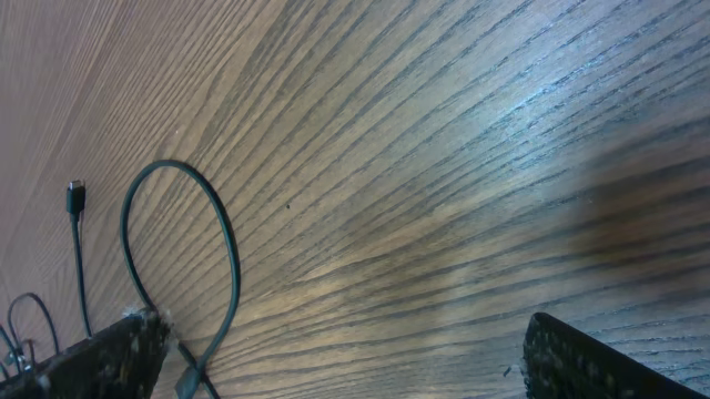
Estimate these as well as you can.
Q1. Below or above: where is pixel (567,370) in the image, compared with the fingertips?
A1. below

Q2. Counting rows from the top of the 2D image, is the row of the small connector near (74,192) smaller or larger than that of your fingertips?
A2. smaller

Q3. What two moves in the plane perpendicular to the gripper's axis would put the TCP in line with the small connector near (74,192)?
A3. left: 23.9 cm, down: 5.1 cm

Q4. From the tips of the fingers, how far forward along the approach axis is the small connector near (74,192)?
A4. 20.7 cm

